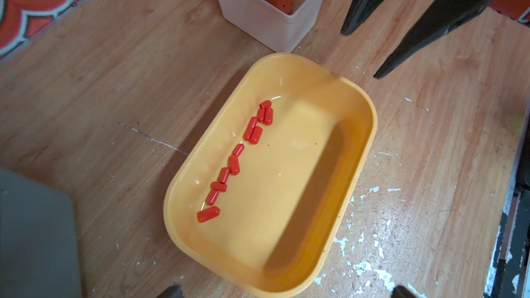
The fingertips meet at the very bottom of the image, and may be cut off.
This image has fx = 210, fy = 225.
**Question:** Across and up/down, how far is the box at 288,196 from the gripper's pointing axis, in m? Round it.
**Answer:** Aligning the claw with the box at 288,196 in gripper coordinates takes 0.01 metres right and 0.06 metres down.

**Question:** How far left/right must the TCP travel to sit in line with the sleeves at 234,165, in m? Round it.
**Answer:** The arm's lateral step to align the jaws with the sleeves at 234,165 is 0.06 metres left.

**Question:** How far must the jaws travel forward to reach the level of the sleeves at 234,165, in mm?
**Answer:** Along the gripper's pointing direction, the sleeves at 234,165 lies ahead of the fingertips by 193 millimetres.

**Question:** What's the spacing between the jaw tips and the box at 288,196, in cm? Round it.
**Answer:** The separation between the fingertips and the box at 288,196 measures 18 centimetres.

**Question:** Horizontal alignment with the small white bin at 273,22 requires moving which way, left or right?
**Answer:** Compared with the jaws, the small white bin at 273,22 is off to the left.

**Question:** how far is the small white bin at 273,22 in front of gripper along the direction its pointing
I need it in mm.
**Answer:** The forward offset of the small white bin at 273,22 from the gripper's fingertips along the gripper's axis is 294 millimetres.

